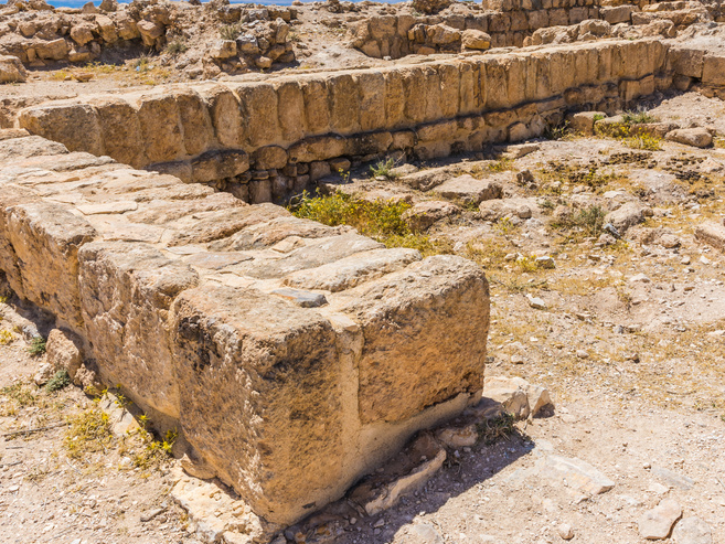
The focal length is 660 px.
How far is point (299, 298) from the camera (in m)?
2.604
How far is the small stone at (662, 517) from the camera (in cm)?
242.4
